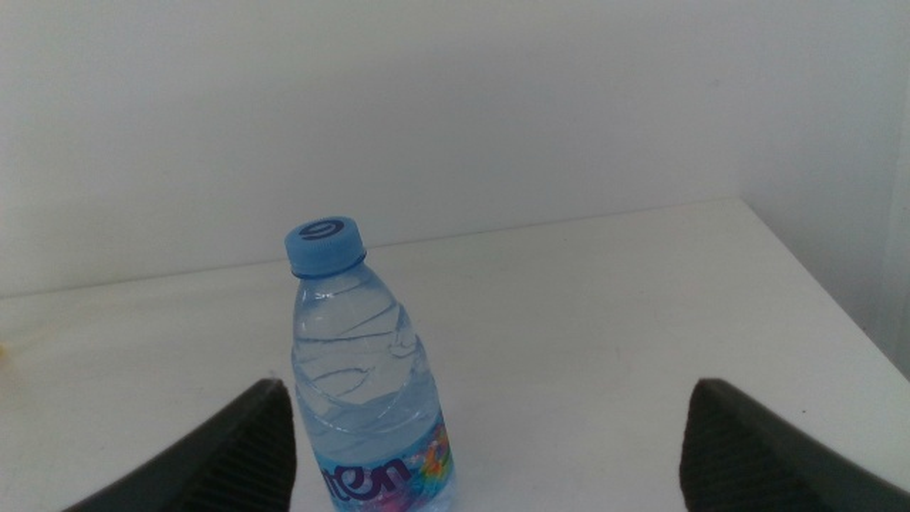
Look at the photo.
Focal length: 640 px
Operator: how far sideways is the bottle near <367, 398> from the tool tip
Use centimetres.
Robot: 4.5 cm to the left
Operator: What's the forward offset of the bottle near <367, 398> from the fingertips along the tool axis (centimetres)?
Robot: 14.1 cm
